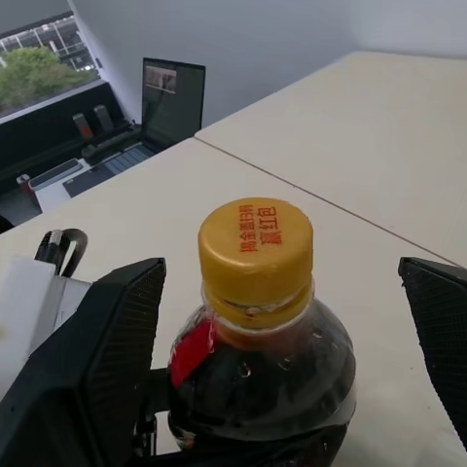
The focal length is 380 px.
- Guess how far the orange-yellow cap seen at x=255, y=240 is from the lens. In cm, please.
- 9 cm.
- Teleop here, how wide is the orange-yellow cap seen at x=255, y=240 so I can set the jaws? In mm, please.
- 26 mm.
